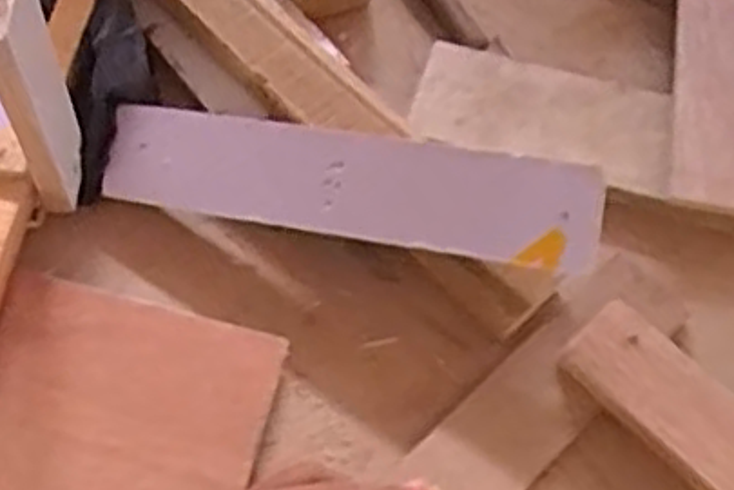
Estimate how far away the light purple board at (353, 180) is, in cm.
61.6
